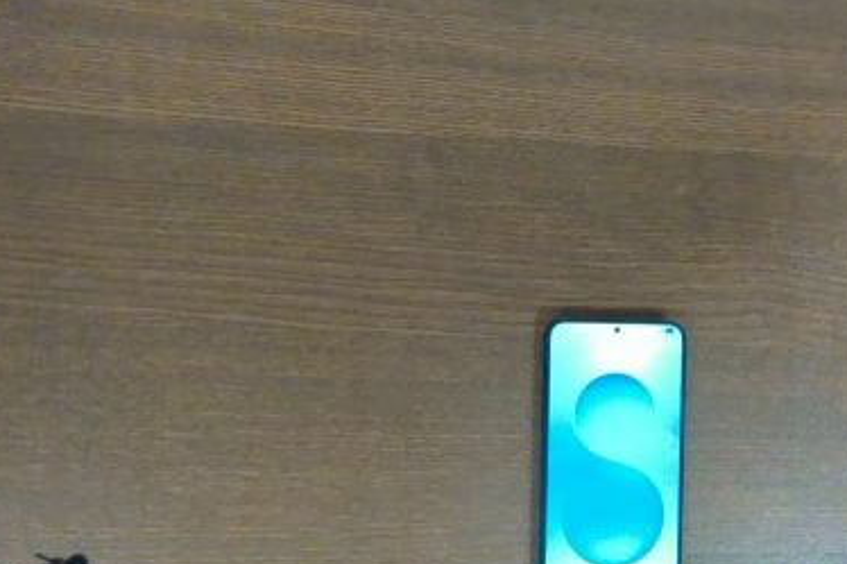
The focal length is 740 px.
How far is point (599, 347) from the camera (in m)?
0.388
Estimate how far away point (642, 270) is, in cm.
40.1
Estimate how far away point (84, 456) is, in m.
0.368
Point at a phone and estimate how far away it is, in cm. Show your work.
Position in the image: (612, 531)
Edge pixels: (542, 468), (682, 471)
Size in pixels = √((682 - 542)² + (471 - 468)²) = 140 px
Physical size ≈ 7.6 cm
Depth = focal length × physical size / size in pixels = 740 × 7.6 / 140 = 40.2 cm
